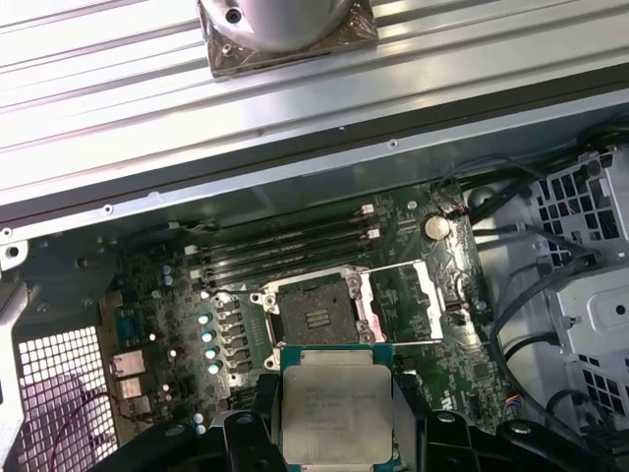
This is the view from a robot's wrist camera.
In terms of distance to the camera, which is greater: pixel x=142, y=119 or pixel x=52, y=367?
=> Pixel x=142, y=119
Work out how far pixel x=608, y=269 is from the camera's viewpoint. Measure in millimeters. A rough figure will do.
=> 246 mm
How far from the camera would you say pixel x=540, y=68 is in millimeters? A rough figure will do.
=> 357 mm
